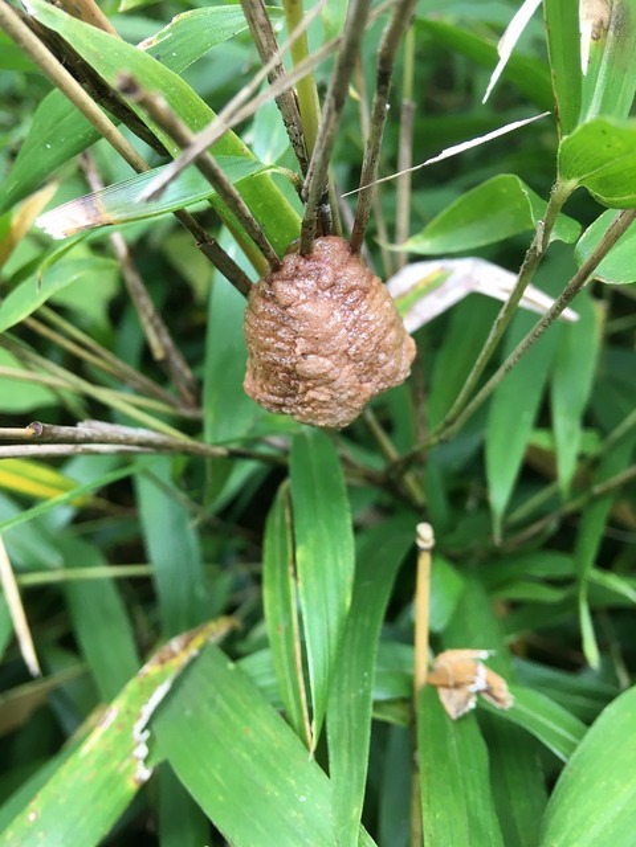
Out of the thin brown twig at <147, 307> and the green leaf at <321, 557>, which one is the farther away?
Answer:
The thin brown twig
Out of the brown dried leaf at <467, 682> and the praying mantis egg case, which one is the farther away?
Answer:
The brown dried leaf
For my lab report, what is the width of the green leaf at <321, 557>?
Answer:
About 1.0 cm
how wide would u say the brown dried leaf at <467, 682> is
Answer:
About 1.3 cm
